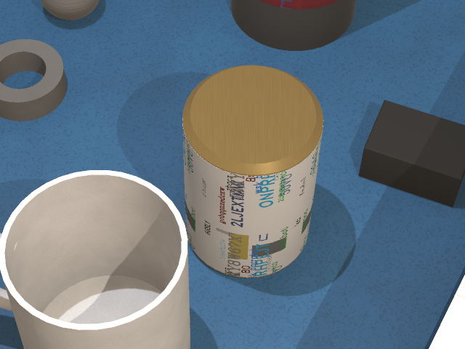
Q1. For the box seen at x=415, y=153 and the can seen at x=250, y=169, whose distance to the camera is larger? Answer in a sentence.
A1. The box is the more distant one.

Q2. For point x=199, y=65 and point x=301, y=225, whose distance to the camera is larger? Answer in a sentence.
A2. Point x=199, y=65 is the more distant one.

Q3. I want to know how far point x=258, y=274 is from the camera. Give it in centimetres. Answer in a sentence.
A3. It's about 62.3 centimeters away.

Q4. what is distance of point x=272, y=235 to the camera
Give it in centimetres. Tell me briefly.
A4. Around 59.3 centimeters.

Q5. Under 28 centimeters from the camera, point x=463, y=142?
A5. No

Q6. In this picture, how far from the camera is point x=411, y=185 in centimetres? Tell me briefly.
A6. Roughly 66.0 centimeters from the viewpoint.

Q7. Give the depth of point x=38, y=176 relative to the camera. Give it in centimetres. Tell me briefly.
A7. 67.1 centimeters or so.

